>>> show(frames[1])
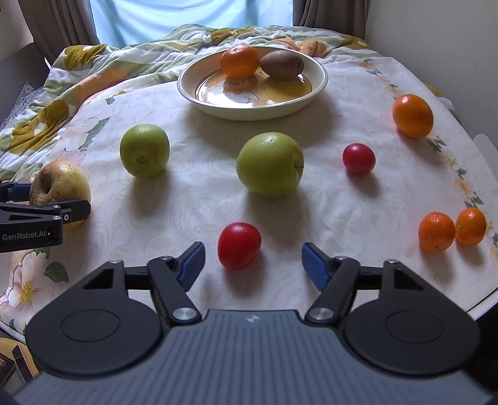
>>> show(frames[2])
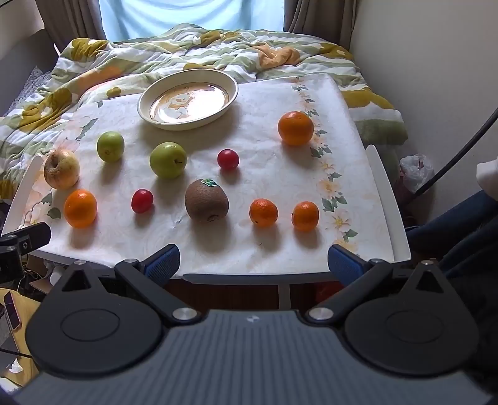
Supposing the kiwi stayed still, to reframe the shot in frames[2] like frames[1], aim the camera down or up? down
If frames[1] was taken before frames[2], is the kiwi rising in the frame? no
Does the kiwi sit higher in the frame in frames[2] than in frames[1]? no
